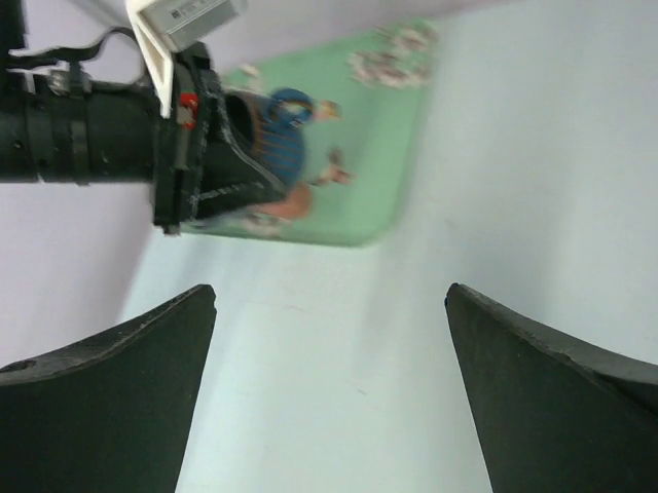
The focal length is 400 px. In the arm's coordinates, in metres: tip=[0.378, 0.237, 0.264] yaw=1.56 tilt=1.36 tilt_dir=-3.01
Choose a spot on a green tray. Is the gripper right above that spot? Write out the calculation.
Green tray: at (380, 102)
Going straight down, the gripper lands at: (498, 369)
Error right in the image: about -0.084 m
Error up in the image: about 0.329 m
Image right, in the arm's axes = (cos(yaw), sin(yaw)) = (cos(1.56), sin(1.56)) = (0.011, 1.000)
Image up, in the arm's axes = (-sin(yaw), cos(yaw)) = (-1.000, 0.011)
Move = error right * image right + error up * image up = -0.084 * (0.011, 1.000) + 0.329 * (-1.000, 0.011) = (-0.330, -0.080) m
New position = tip + move = (0.378, 0.237) + (-0.330, -0.080) = (0.048, 0.157) m
Distance to move = sqrt((-0.330)^2 + (-0.080)^2) = 0.340 m
Lined up (within 0.02 m)? 0.340 >= 0.02, so no
